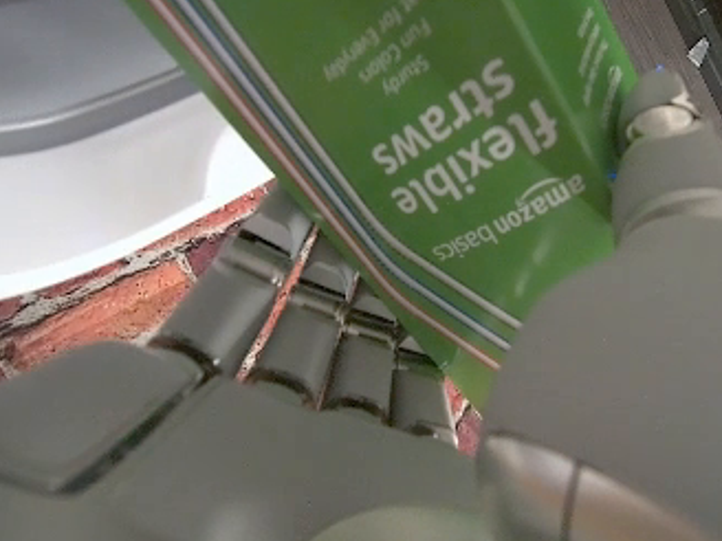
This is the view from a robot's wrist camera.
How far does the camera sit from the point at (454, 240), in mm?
106
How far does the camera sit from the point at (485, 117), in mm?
90
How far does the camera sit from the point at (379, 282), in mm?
120
